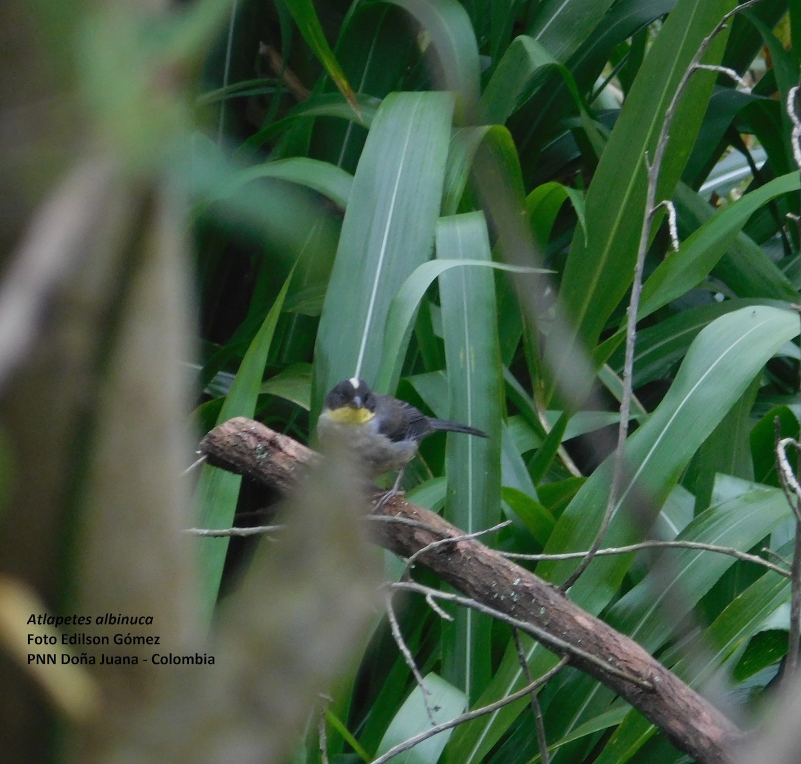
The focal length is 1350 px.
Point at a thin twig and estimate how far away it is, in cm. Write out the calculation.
Position in the image: (649, 547)
Edge pixels: (498, 552), (789, 571)
Apparent size = √((789 − 498)² + (571 − 552)²) = 292 px
Physical size ≈ 11.1 cm
Distance = focal length × physical size / apparent size = 1350 × 11.1 / 292 = 51.3 cm
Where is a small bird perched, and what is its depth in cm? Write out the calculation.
Position in the image: (378, 427)
Edge pixels: (322, 412), (485, 436)
Apparent size = √((485 − 322)² + (436 − 412)²) = 165 px
Physical size ≈ 7.9 cm
Distance = focal length × physical size / apparent size = 1350 × 7.9 / 165 = 64.6 cm
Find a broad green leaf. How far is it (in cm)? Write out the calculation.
Position in the image: (476, 412)
Edge pixels: (472, 212), (472, 696)
Apparent size = 696 − 212 = 484 px
Physical size ≈ 22.0 cm
Distance = focal length × physical size / apparent size = 1350 × 22.0 / 484 = 61.4 cm
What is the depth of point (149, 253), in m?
0.296
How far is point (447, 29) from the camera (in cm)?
71.6
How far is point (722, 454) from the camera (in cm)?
67.7
